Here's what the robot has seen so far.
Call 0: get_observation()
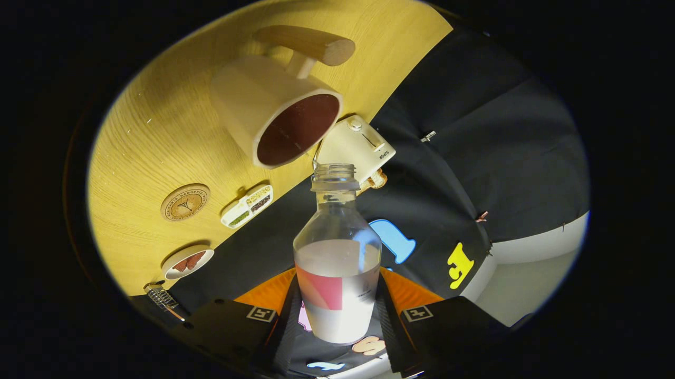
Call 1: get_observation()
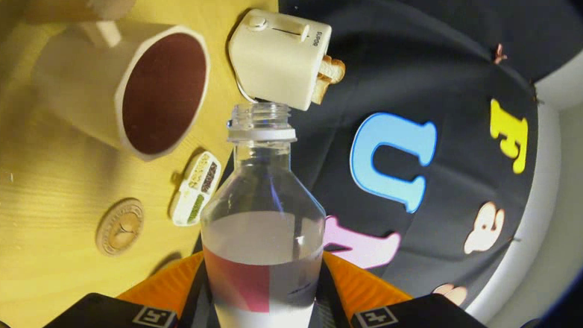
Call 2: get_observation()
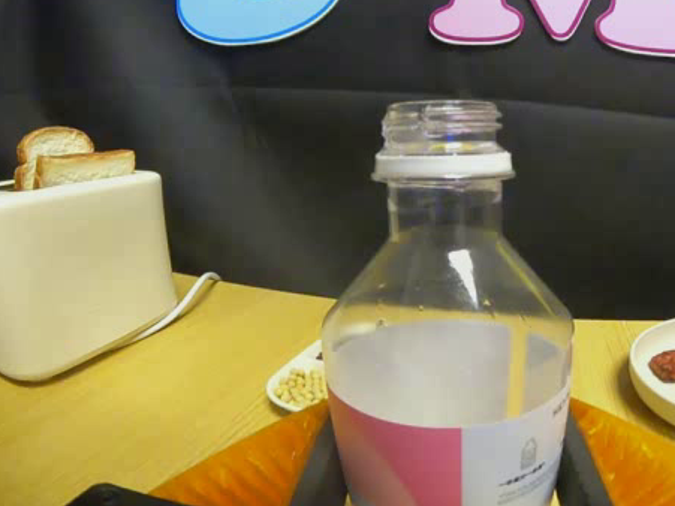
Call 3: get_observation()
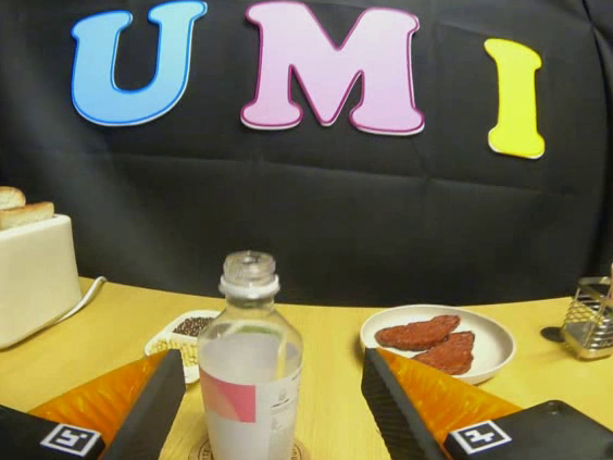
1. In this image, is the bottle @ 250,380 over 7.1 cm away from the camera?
Yep.
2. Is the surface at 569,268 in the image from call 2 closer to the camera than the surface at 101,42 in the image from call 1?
Nope.
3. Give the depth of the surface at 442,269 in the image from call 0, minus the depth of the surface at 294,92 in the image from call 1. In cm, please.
37.3
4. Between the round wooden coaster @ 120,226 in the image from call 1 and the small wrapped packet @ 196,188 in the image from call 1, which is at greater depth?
small wrapped packet
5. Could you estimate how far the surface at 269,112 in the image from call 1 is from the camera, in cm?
10.2
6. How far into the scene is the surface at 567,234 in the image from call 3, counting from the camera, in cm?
68.9
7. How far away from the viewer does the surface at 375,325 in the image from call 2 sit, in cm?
10.4
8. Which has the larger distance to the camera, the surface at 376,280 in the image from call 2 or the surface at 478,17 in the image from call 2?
surface at 478,17 in the image from call 2
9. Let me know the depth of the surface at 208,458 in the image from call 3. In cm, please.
20.3
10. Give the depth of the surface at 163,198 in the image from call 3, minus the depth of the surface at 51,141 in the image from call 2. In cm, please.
24.0
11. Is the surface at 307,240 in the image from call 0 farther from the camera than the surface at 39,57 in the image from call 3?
Nope.
